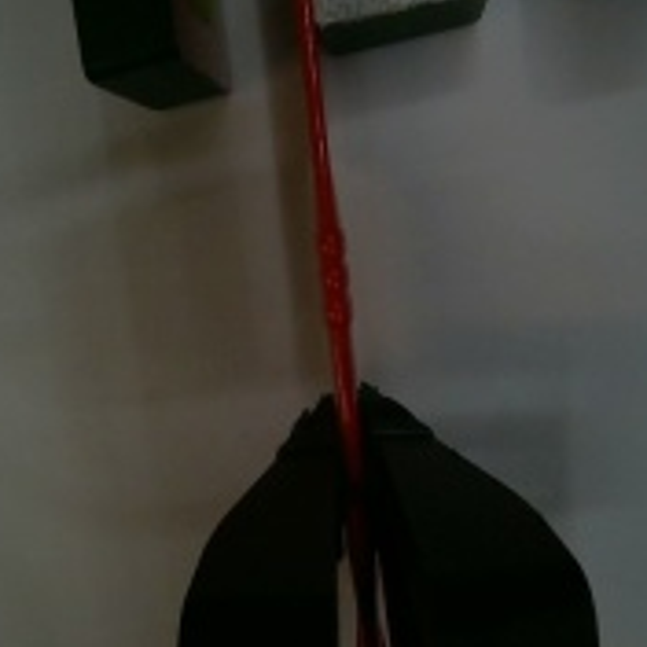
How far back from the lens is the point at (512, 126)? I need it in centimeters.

Around 14.1 centimeters

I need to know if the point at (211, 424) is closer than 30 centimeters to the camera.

Yes

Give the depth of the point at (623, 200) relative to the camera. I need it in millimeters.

Around 139 millimeters

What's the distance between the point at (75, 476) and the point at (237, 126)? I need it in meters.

Around 0.090 meters

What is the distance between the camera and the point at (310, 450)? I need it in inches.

Around 4.3 inches

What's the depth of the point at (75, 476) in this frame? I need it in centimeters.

Around 16.8 centimeters

